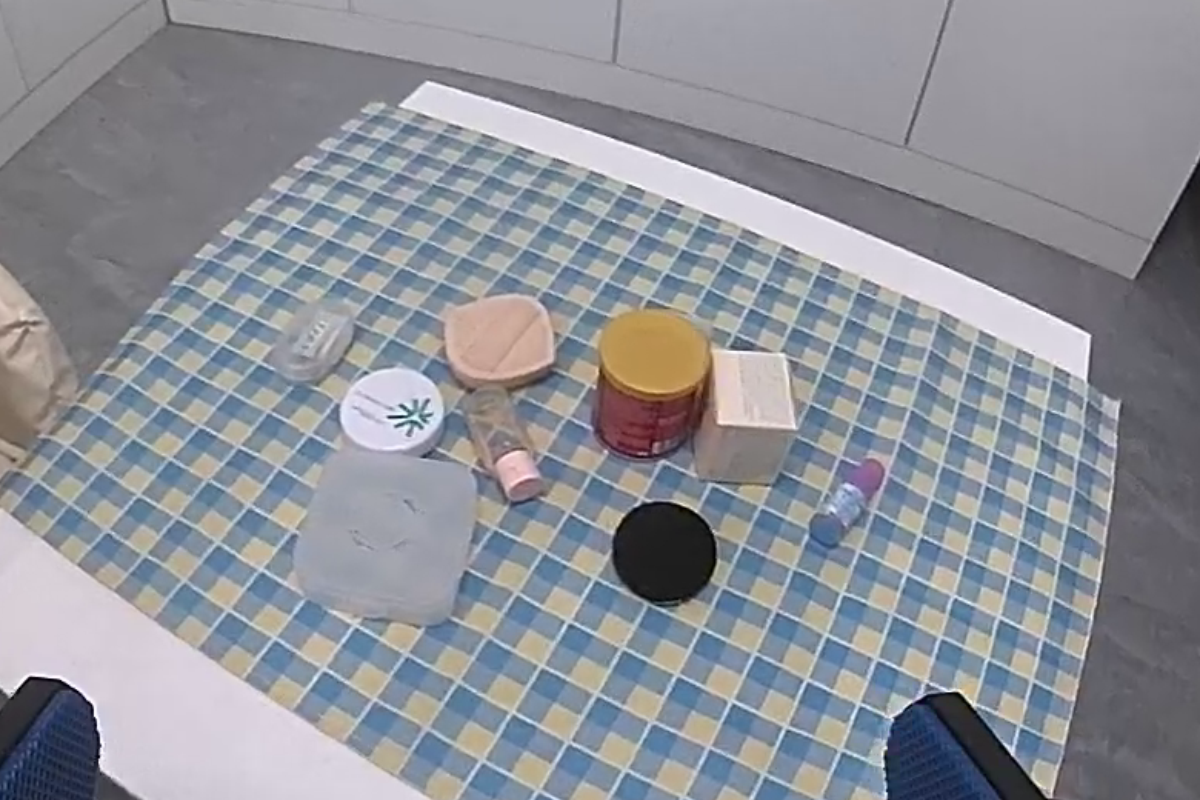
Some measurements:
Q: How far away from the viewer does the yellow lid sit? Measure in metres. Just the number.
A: 0.471
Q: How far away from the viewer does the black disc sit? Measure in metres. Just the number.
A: 0.463
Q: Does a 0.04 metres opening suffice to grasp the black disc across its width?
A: No
